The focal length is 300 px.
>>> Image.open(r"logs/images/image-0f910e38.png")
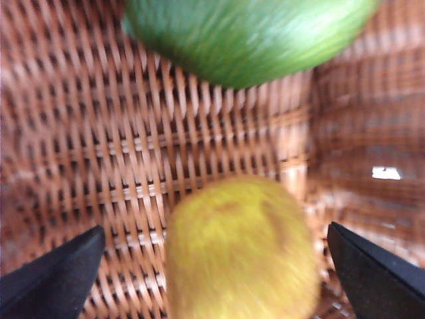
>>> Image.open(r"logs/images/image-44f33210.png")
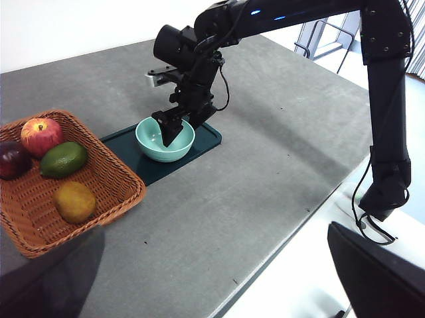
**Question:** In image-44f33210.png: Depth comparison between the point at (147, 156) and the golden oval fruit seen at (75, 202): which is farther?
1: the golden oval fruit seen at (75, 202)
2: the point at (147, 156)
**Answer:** 2

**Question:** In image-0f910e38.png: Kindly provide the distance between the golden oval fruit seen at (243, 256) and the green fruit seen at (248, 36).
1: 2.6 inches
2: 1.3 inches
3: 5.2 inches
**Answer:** 1

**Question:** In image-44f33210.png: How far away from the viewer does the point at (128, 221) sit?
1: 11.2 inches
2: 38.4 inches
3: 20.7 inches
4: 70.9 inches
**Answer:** 3

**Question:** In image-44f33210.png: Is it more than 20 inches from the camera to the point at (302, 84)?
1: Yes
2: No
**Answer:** 1

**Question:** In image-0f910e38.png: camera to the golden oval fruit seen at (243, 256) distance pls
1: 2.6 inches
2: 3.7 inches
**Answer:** 2

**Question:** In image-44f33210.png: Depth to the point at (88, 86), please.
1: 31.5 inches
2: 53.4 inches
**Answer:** 1

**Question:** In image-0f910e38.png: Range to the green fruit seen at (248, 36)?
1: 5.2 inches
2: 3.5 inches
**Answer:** 2

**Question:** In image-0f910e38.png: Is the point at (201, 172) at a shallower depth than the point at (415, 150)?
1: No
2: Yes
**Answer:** 1

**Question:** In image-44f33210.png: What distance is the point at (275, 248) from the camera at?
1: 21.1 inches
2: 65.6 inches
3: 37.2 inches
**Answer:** 1

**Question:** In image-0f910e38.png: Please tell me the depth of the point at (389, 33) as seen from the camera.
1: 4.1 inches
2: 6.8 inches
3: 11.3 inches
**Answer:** 1

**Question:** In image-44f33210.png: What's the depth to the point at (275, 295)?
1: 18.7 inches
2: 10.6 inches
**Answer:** 1

